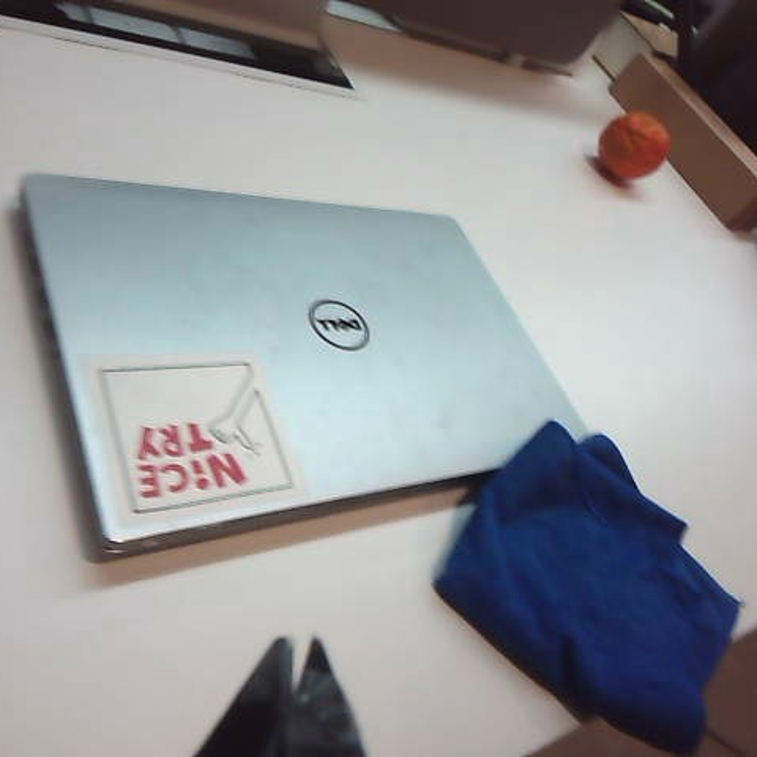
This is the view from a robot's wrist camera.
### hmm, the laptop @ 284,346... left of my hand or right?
To reach the laptop @ 284,346, the hand has to go left.

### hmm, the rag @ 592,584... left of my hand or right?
To reach the rag @ 592,584, the hand has to go right.

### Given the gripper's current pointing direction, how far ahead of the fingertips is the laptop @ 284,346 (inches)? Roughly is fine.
The gripper's remaining advance to be level with the laptop @ 284,346 is 12 in.

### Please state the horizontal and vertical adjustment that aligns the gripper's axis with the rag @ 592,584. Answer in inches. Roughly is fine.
The sideways and vertical offset from the gripper's axis to the rag @ 592,584 is 5 in to the right and 9 in down.

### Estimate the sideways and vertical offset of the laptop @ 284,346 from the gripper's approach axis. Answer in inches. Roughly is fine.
The alignment correction needed for the laptop @ 284,346 in the end effector's frame is 2 in to the left and 4 in down.

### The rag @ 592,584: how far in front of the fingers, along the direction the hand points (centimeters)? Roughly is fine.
Counting only the direction the gripper points, the rag @ 592,584 is ahead of the jaw tips by 24 cm.

